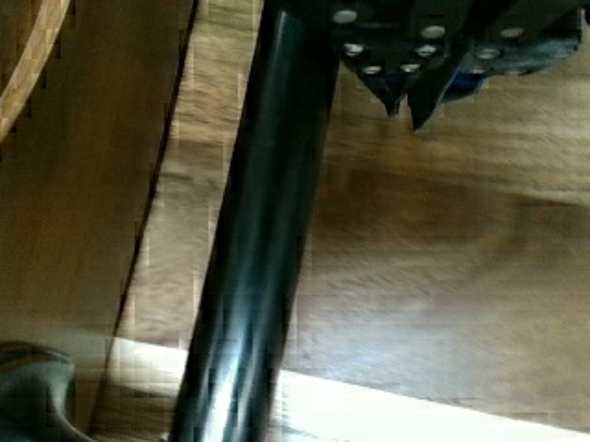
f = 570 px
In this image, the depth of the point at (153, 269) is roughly 20.0 cm.
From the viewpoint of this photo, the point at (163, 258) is 20.0 cm away.
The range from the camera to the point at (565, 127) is 20.0 cm.
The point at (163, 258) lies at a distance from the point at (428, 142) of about 10.2 cm.
